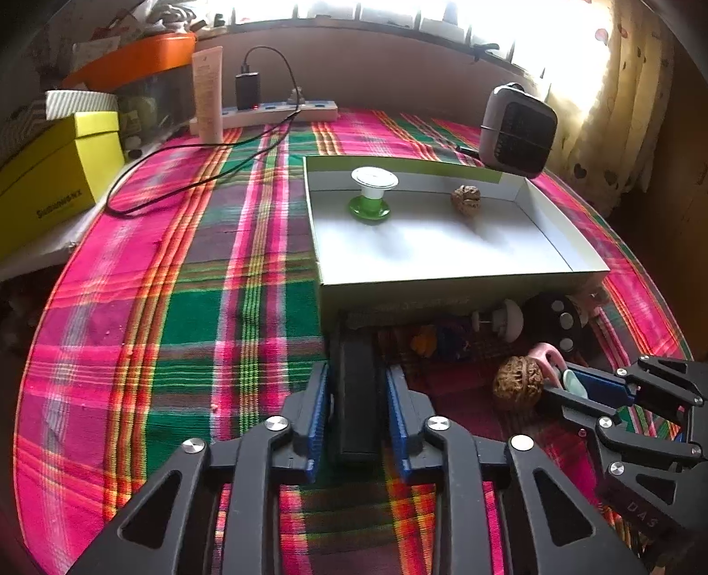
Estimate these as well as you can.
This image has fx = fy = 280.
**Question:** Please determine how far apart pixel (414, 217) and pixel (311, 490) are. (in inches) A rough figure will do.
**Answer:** 8 inches

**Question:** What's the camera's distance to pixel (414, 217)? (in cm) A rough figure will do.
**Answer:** 22 centimetres

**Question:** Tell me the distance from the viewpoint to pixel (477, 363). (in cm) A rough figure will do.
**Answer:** 14 centimetres

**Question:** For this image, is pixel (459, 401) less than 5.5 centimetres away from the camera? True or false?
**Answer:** false

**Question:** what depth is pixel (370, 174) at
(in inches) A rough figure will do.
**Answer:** 8 inches

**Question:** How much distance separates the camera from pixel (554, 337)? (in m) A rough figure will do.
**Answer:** 0.14 metres

